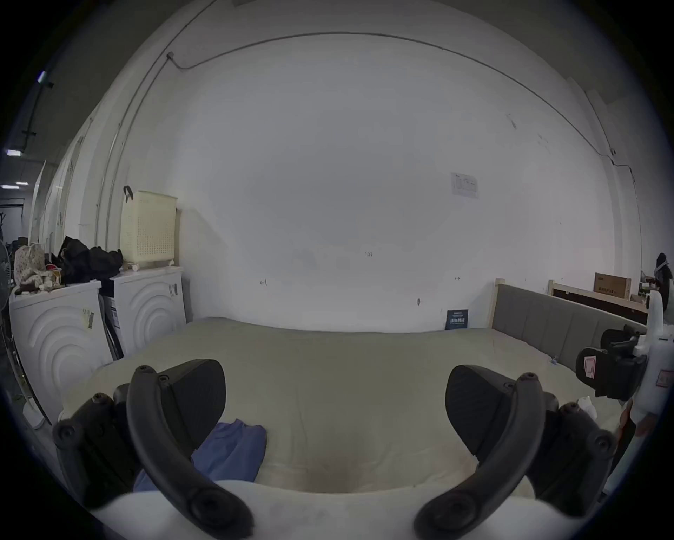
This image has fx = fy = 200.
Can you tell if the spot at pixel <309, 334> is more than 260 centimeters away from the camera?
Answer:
no
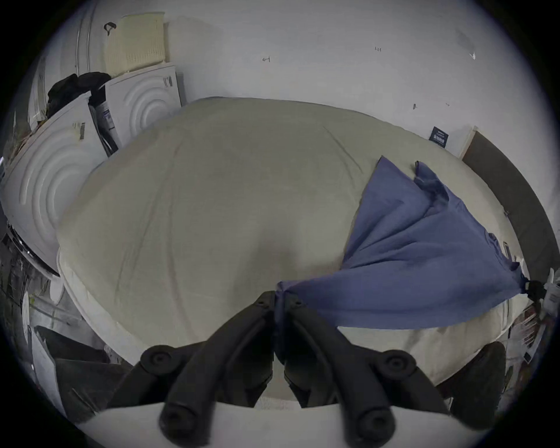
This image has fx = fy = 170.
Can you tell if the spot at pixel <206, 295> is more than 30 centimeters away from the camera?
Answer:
no
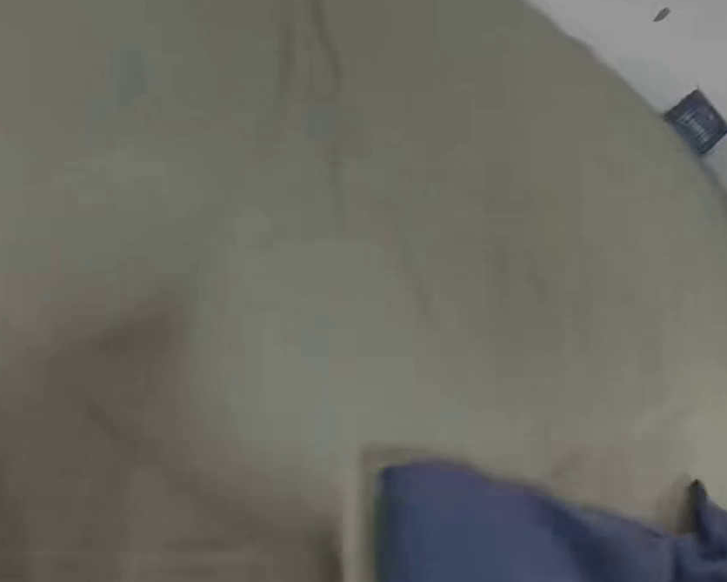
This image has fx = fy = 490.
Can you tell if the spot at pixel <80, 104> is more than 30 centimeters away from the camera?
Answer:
no
